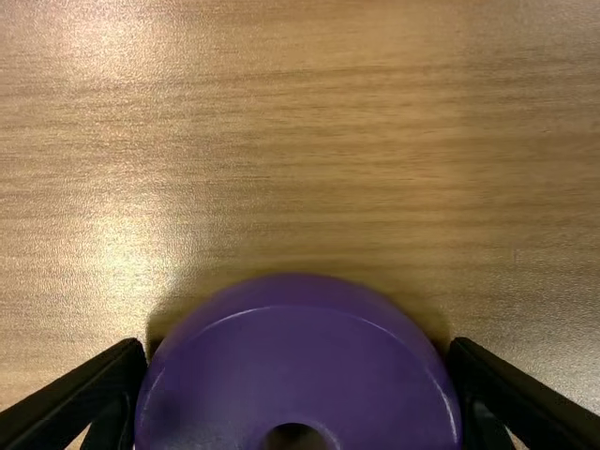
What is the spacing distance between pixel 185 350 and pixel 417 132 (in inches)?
2.93

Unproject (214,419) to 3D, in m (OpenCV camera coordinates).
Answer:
(-0.017, 0.040, 0.075)

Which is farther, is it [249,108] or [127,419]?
[249,108]

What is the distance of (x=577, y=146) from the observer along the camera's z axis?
0.090m

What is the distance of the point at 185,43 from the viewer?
3.54 inches

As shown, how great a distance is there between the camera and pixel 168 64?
91mm

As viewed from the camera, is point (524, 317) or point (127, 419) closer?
point (127, 419)

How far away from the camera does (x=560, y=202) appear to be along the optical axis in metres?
0.092

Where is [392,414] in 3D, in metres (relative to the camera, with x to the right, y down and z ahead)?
(0.020, 0.039, 0.075)

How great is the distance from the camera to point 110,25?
0.090 meters

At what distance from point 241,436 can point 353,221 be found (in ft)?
0.182

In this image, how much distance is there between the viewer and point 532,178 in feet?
0.299

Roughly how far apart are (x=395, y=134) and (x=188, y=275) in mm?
65

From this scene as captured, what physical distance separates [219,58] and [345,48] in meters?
0.031

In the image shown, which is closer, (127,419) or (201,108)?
(127,419)

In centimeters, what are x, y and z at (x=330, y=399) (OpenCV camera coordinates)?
(0.7, 3.6, 7.4)

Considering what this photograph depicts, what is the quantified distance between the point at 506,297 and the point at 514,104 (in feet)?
0.163

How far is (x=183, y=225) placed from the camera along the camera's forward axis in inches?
3.79

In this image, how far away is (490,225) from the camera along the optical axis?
93 mm

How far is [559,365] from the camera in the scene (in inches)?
3.86

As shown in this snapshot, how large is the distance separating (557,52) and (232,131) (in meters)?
0.082
